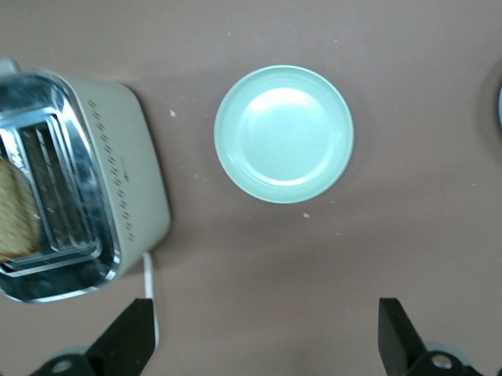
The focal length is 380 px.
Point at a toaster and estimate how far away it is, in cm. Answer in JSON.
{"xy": [76, 135], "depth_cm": 39.6}
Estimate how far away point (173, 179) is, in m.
0.585
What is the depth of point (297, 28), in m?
0.552
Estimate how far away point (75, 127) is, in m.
0.396
